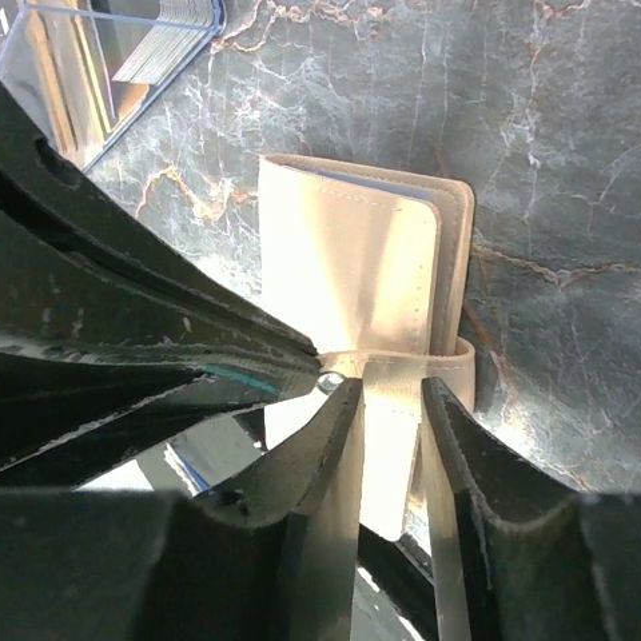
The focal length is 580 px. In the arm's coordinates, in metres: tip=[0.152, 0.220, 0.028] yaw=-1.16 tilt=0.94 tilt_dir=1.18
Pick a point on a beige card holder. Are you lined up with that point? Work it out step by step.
Beige card holder: pixel (363, 226)
Spot straight below the gripper: (403, 384)
Gap right in the picture ~ -0.014 m
Gap up in the picture ~ 0.040 m
Picture right, in the arm's axes = (cos(yaw), sin(yaw)) = (cos(-1.16), sin(-1.16)) = (0.399, -0.917)
Picture up, in the arm's axes = (-sin(yaw), cos(yaw)) = (0.917, 0.399)
Move = gap right * picture right + gap up * picture up = -0.014 * (0.399, -0.917) + 0.040 * (0.917, 0.399) = (0.031, 0.029) m
Target = tip + move = (0.152, 0.220) + (0.031, 0.029) = (0.183, 0.249) m
Distance to move = sqrt(0.031**2 + 0.029**2) = 0.042 m
Lined up (within 0.02 m)? 0.042 >= 0.02, so no
